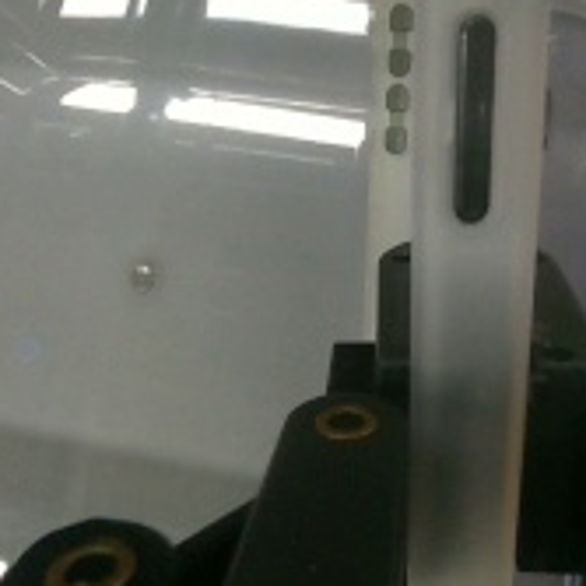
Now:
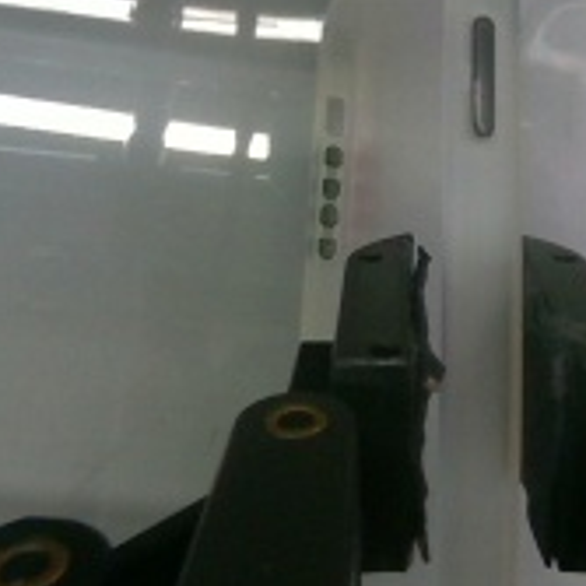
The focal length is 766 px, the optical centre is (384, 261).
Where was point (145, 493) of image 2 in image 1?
hidden
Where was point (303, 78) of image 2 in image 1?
hidden
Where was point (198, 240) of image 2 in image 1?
[349, 263]
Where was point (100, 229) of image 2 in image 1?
[271, 252]
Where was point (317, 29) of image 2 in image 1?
hidden
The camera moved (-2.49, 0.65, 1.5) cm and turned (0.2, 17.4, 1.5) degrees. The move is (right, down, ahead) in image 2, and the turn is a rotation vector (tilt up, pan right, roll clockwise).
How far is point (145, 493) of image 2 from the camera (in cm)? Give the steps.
In image 1: hidden, so can't triangulate
Depth by eye ≈ 15.2 cm
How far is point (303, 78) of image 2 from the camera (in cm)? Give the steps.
In image 1: hidden, so can't triangulate
Depth by eye ≈ 17.1 cm
